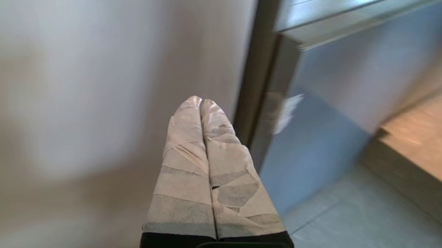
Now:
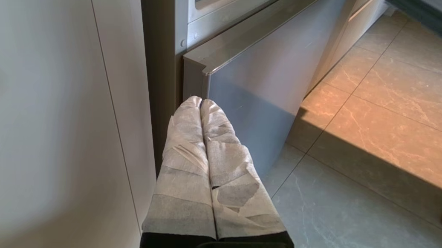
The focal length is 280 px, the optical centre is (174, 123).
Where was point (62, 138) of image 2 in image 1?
[171, 80]
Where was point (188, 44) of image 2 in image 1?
[286, 24]
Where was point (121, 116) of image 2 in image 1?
[216, 76]
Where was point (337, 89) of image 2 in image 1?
[433, 118]
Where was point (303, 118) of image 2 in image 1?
[382, 139]
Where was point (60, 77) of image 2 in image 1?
[185, 28]
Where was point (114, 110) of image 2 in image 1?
[212, 69]
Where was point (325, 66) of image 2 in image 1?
[423, 89]
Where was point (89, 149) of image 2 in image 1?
[186, 97]
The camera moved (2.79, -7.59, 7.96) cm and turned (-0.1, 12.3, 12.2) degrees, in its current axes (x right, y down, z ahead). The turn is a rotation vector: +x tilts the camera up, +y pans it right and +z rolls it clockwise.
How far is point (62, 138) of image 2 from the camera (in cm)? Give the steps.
Same point in image 1: (171, 80)
Lens distortion: small
Corrected for the turn = (171, 80) rotated by (0.1, -12.3, -12.2) degrees = (101, 86)
Disparity in y = 86 − 138 = -52 px
Pixels from centre = 86 − 123 = -37 px
Depth = (focal length × move down − pixels from centre × move ahead) ÷ disparity = (280 × (-7.59) − (-37) × 7.96) ÷ (-52) = (-2125.2 − (-294.52)) ÷ (-52) = -1830.68 ÷ (-52) = 35.2 cm
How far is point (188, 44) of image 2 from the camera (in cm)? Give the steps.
Same point in image 1: (286, 24)
Lens distortion: small
Corrected for the turn = (286, 24) rotated by (0.1, -12.3, -12.2) degrees = (200, 14)
Disparity in y = 14 − 44 = -30 px
Pixels from centre = 14 − 123 = -109 px
Depth = (focal length × move down − pixels from centre × move ahead) ÷ disparity = (280 × (-7.59) − (-109) × 7.96) ÷ (-30) = (-2125.2 − (-867.64)) ÷ (-30) = -1257.56 ÷ (-30) = 41.9 cm
